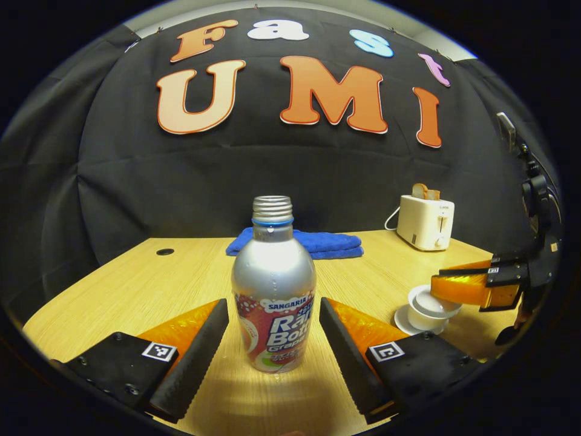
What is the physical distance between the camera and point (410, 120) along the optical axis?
1.693 ft

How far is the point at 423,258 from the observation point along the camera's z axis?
41.3 cm

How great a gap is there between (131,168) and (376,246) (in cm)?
78.0

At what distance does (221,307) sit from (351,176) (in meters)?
0.576

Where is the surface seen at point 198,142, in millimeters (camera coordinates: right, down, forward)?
(-250, -243, 456)

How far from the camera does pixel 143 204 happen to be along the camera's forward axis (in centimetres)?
47.5

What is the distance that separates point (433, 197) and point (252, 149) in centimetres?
56.5

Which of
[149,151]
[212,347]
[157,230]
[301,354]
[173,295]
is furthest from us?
[157,230]

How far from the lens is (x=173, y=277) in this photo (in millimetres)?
316

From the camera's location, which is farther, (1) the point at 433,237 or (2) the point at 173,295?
(1) the point at 433,237

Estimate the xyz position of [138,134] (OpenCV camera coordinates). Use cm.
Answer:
(-44.1, -28.9, 39.3)

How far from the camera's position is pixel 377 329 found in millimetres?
91

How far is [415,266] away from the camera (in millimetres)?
374

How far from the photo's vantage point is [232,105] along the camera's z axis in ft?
1.427

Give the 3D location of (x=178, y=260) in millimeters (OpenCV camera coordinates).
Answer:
(-266, 117, 397)

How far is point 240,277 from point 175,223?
533 mm

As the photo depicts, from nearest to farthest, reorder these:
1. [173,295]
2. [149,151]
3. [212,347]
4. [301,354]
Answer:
1. [212,347]
2. [301,354]
3. [173,295]
4. [149,151]

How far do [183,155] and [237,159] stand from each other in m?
0.160

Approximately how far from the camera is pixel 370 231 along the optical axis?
0.684 m

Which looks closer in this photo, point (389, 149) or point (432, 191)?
point (432, 191)

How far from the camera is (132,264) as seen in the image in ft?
1.105

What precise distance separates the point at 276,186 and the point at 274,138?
0.511 feet

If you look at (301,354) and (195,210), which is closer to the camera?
(301,354)
